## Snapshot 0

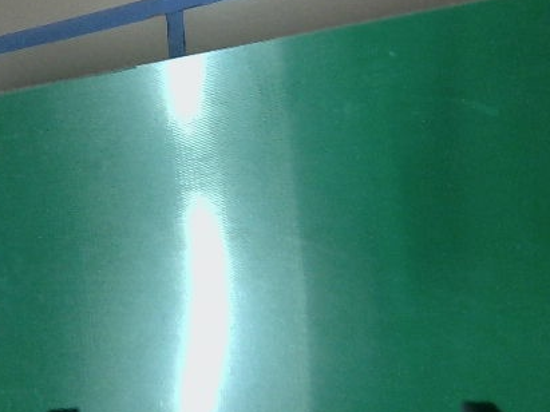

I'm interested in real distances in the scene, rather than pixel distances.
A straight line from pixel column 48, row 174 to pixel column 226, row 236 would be 3.4 inches long.
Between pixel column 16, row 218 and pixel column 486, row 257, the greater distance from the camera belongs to pixel column 16, row 218.
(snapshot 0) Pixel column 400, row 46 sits 7.7 inches from the camera.
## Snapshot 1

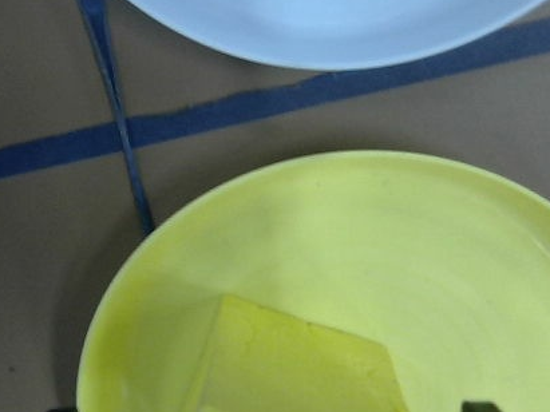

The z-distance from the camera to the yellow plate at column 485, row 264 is 8.2 inches.
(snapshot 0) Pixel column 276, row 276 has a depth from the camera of 8.7 inches.
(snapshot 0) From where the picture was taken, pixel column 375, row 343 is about 8.3 inches away.
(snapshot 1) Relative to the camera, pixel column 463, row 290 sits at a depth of 8.3 inches.
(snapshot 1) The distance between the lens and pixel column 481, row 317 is 8.4 inches.
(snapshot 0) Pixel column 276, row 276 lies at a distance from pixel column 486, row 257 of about 2.7 inches.
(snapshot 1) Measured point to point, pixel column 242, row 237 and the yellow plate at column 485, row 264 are 3.1 inches apart.
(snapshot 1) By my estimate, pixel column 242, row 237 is 8.0 inches from the camera.
